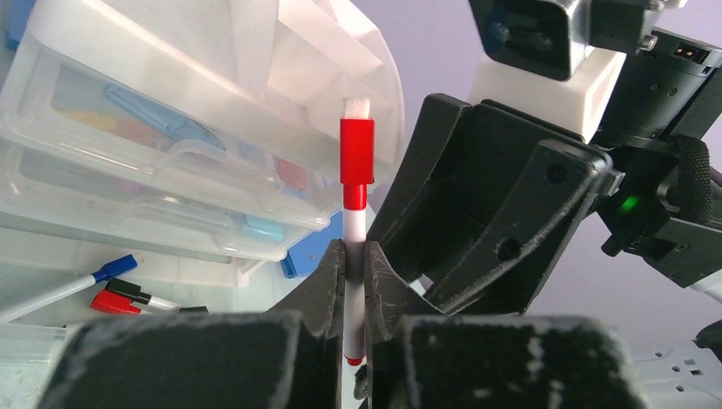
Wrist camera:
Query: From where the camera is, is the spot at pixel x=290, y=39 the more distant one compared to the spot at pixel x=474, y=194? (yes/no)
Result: Yes.
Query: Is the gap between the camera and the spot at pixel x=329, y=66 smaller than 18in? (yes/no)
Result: Yes.
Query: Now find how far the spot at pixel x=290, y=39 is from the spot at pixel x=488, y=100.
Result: Approx. 5.9in.
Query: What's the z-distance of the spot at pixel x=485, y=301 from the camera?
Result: Approx. 6.5in.
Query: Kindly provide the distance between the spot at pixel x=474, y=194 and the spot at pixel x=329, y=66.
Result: Approx. 6.3in.
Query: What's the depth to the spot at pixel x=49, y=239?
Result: Approx. 11.4in.
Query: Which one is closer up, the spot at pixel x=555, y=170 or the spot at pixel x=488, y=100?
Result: The spot at pixel x=555, y=170.
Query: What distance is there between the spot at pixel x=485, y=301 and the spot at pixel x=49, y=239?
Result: Approx. 13.0in.
